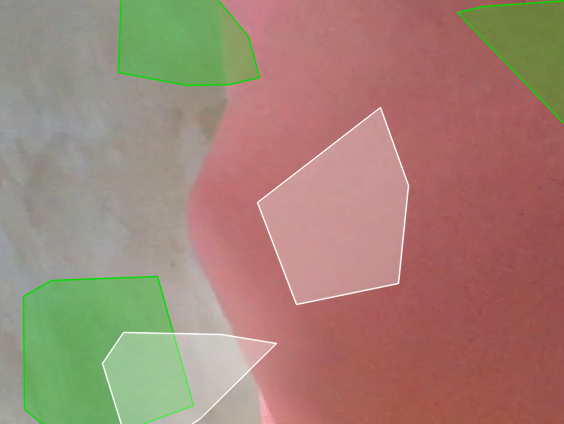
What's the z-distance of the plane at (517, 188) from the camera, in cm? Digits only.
6
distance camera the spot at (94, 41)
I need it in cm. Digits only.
12
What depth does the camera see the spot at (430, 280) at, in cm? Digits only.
7
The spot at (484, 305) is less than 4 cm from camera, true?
No.
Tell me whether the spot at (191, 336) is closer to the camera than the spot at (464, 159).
No.
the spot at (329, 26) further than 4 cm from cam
Yes.
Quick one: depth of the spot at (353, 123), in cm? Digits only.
7
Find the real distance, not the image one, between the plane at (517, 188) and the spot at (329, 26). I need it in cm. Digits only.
3
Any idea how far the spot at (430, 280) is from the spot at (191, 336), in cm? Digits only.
6
